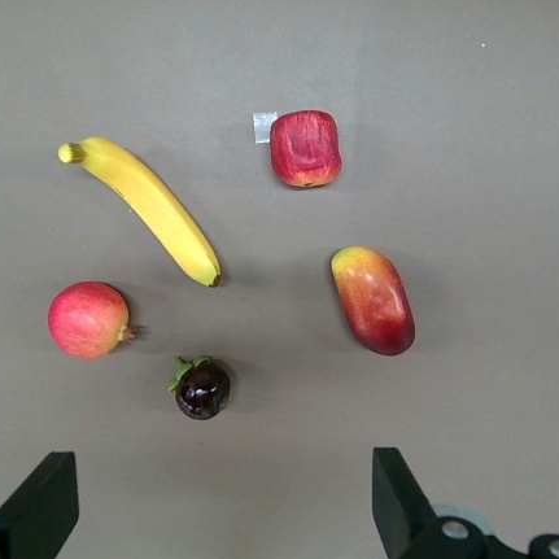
<question>If someone meant to list the small dark purple fruit at (199, 385) and the long yellow banana from left to right but mistakenly went right to left, which would they name first, the small dark purple fruit at (199, 385) or the long yellow banana?</question>
<answer>The small dark purple fruit</answer>
<question>Sorting the small dark purple fruit at (199, 385) and the long yellow banana by pixel x in descending order, which comes first, the small dark purple fruit at (199, 385) or the long yellow banana?</question>
<answer>The small dark purple fruit</answer>
<question>If the camera were rotated 180 degrees about its viewing axis, would the oblong red-and-yellow fruit at (368, 284) appear to the left of the gripper?</question>
<answer>Yes</answer>
